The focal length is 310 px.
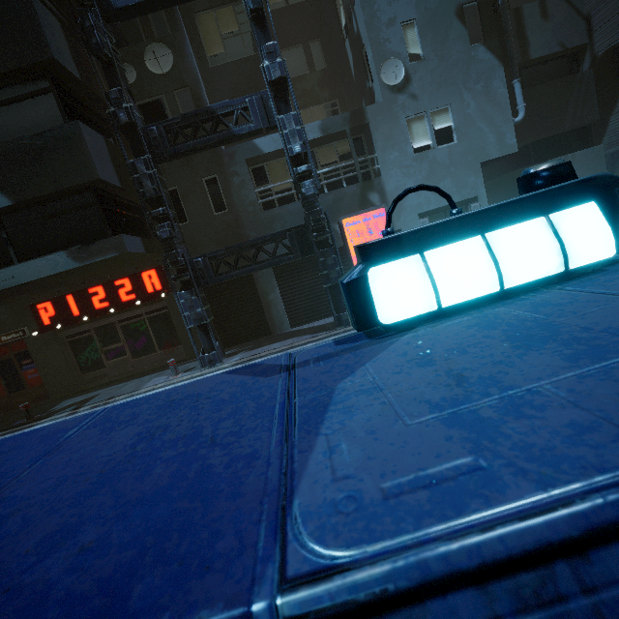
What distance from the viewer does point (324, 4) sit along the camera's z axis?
14102 mm

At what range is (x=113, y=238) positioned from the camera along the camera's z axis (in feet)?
27.7

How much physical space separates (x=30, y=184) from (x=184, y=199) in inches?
166

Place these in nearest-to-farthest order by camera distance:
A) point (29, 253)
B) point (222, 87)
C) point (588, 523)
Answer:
point (588, 523) → point (29, 253) → point (222, 87)

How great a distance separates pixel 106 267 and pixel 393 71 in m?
11.9

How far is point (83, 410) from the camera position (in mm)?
9625

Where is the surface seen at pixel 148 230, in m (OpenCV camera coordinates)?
(-5.85, -2.86, 11.23)

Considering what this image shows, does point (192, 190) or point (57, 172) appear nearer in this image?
point (57, 172)

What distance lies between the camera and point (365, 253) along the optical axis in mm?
1353

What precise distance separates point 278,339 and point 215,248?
4172mm

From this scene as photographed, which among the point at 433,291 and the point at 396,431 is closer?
the point at 396,431

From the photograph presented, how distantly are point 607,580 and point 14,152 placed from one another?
11.9 m

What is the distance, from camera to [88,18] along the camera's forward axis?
8305 millimetres

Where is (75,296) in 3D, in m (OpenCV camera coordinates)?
(-8.52, -0.48, 11.29)

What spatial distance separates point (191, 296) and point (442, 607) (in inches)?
395

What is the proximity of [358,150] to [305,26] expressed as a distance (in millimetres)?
7789

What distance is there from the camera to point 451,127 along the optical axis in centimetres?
1146

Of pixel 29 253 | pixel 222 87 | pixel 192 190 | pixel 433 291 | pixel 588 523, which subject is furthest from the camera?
pixel 222 87

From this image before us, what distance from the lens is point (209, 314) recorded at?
10.3 meters

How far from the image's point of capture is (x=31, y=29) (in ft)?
25.1

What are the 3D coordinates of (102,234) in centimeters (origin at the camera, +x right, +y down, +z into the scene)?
(-588, -212, 877)

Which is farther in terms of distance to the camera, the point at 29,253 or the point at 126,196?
the point at 126,196

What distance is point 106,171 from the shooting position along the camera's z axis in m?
8.67
